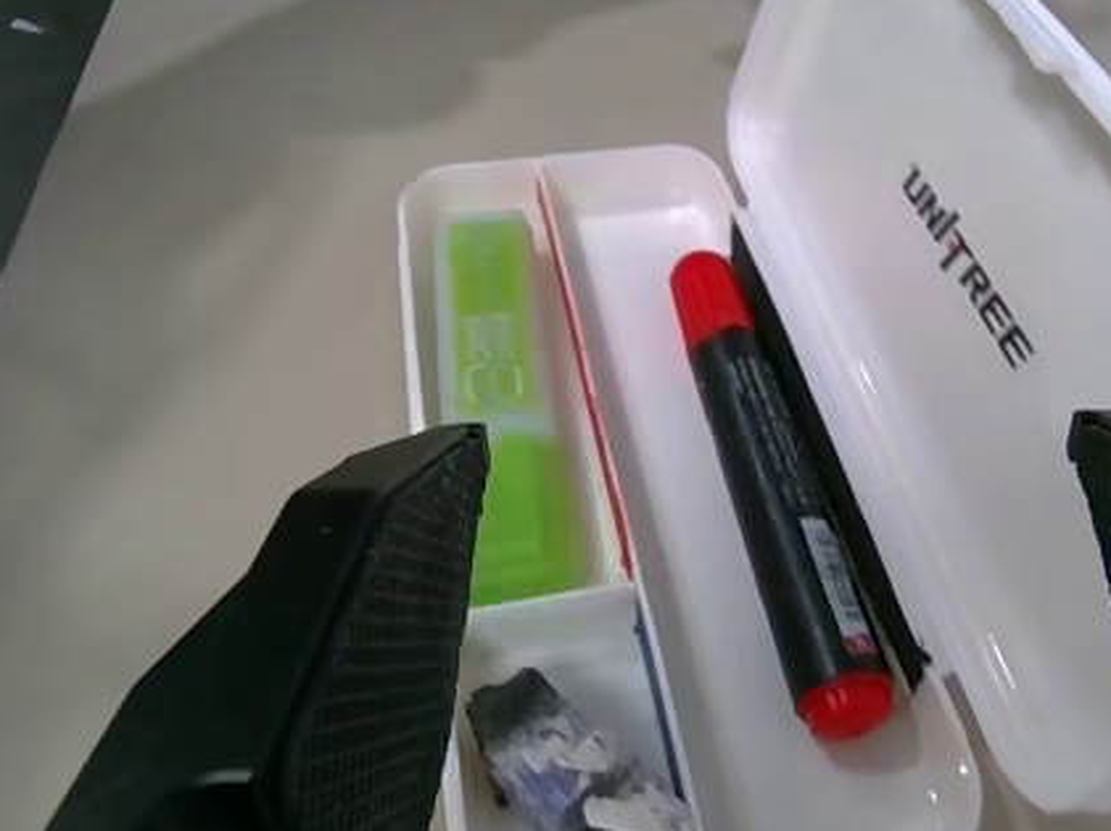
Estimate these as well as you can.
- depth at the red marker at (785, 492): 0.200 m.
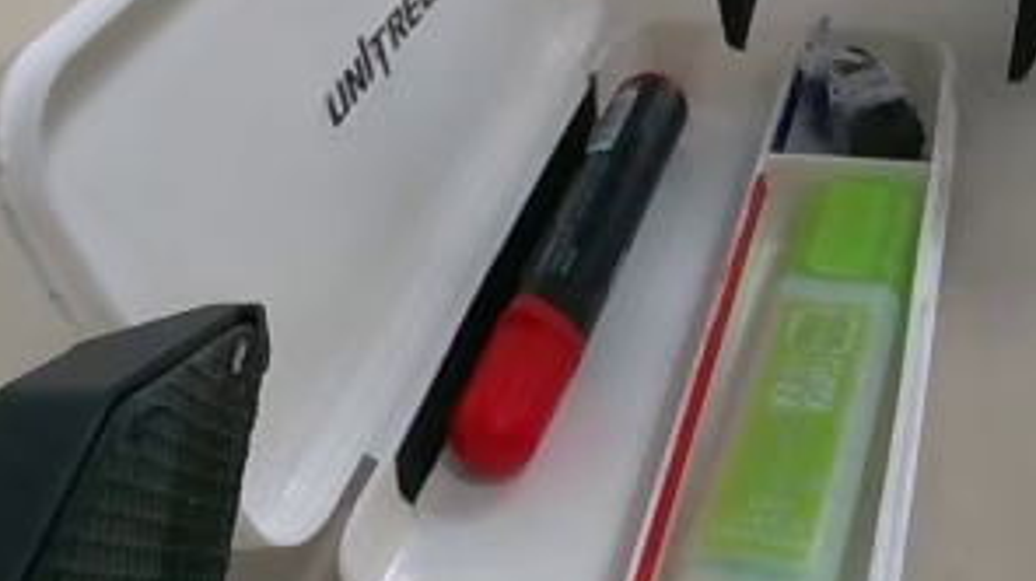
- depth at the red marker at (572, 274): 0.280 m.
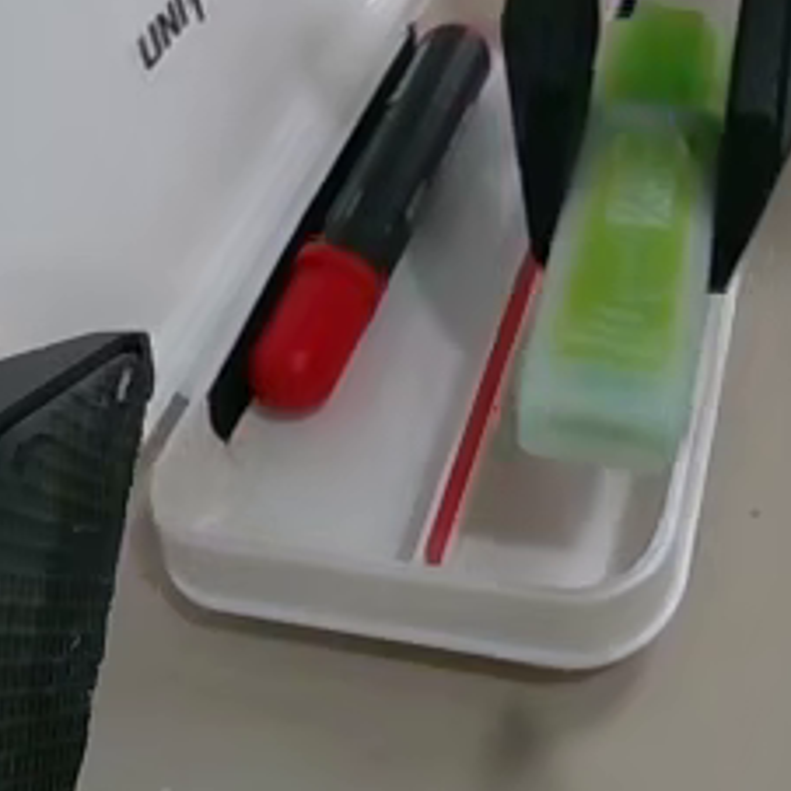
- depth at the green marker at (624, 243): 0.223 m.
